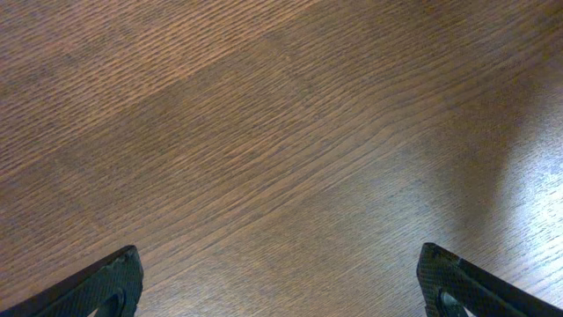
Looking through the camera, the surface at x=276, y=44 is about 0.175 metres away.
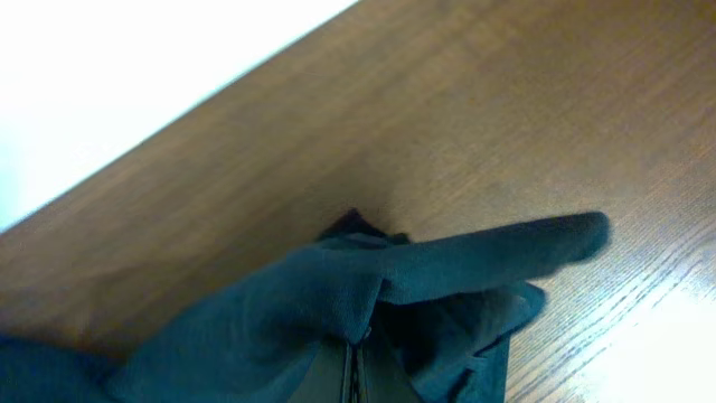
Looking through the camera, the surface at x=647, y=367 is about 0.297 metres away.
